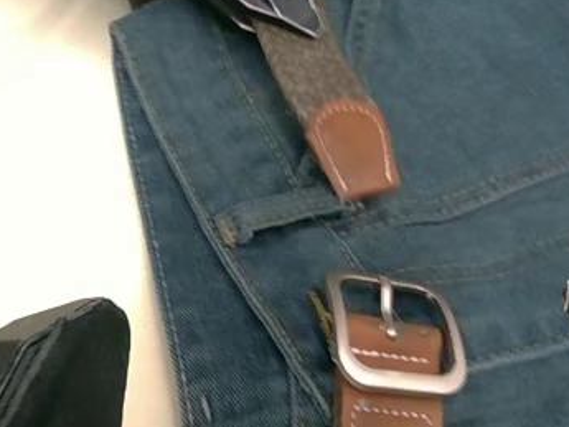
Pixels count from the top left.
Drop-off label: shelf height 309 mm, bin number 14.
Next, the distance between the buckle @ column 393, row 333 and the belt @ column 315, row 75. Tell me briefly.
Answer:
Roughly 10.8 centimeters in a straight line.
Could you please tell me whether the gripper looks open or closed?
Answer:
It looks open.
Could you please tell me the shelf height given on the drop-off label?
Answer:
309 mm
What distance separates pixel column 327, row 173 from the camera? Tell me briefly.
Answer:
Depth: 23.3 centimeters.
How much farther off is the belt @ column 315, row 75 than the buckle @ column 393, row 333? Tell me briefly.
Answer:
About 6.1 centimeters.
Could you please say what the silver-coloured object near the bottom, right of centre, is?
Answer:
A metal buckle.
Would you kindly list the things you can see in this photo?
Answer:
I can see blue denim clothing, a belt with brown leather ends and a metal buckle, black gripper parts and a pale surface.
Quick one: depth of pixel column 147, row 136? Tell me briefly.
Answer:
Approximately 26.3 centimeters.
